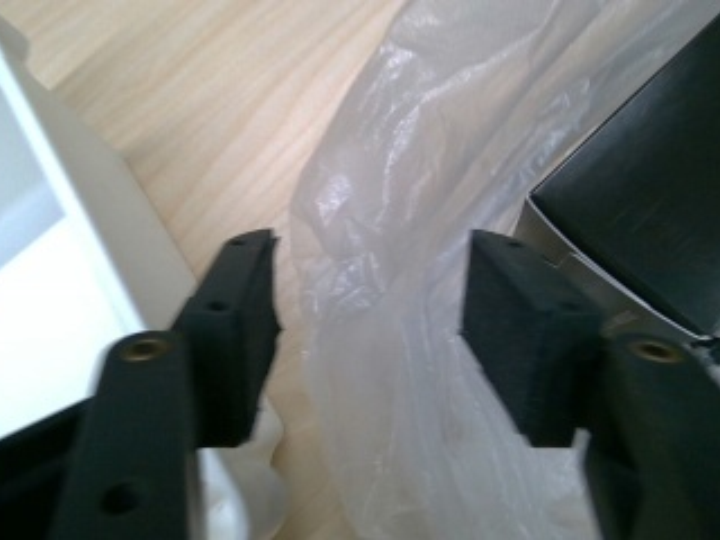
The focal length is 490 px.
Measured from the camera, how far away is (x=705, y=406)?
6.3 cm

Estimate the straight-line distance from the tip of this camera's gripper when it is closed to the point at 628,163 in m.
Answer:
0.07

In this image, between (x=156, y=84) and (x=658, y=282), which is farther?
(x=156, y=84)

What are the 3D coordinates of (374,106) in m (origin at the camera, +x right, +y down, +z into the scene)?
(0.006, -0.065, 0.195)

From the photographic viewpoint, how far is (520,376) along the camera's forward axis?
84mm

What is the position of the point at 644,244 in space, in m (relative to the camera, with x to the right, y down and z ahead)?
(0.064, -0.006, 0.113)

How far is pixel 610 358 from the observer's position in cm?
7.3

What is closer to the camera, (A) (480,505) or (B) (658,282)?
(B) (658,282)

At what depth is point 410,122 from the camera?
0.19 meters

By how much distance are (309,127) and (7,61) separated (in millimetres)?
103

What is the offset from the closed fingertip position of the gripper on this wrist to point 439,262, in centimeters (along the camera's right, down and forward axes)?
(2.3, -0.5, 6.3)

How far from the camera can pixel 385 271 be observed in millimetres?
178

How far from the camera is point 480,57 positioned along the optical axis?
0.19m

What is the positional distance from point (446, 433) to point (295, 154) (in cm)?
12.0

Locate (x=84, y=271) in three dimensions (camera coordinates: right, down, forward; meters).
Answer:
(-0.118, 0.001, 0.204)

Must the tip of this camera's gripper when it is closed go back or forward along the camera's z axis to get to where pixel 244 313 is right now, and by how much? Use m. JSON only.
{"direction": "back", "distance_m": 0.033}

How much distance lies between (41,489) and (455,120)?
17.1 cm

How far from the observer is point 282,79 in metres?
0.21

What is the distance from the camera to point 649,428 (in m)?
0.06

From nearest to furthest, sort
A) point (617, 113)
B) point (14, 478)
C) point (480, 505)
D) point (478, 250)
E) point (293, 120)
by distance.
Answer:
point (14, 478) < point (478, 250) < point (617, 113) < point (480, 505) < point (293, 120)

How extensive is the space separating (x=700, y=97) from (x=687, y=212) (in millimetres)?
30

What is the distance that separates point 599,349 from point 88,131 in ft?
0.62

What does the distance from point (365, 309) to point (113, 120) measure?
0.15 meters

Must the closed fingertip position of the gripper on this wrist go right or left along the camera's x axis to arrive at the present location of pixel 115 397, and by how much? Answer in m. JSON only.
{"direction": "left", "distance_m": 0.036}

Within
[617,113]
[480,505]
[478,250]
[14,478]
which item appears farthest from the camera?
[480,505]

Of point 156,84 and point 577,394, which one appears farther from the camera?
point 156,84

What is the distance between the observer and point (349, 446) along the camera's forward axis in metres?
0.17
